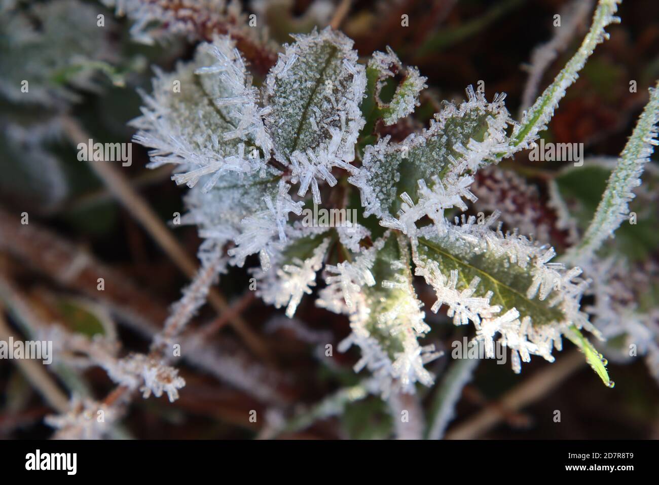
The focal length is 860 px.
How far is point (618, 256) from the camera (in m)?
0.126
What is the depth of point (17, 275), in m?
0.152
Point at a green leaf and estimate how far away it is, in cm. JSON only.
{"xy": [503, 289], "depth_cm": 10.2}
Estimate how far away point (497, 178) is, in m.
0.114
